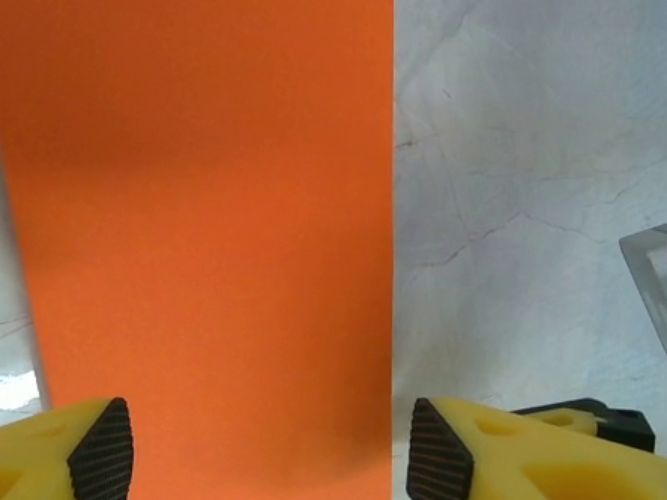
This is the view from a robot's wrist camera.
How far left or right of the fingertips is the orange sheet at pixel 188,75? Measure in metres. Estimate: 0.017 m to the left.
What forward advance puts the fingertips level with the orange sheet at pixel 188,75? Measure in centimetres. Close to 6.1 cm.
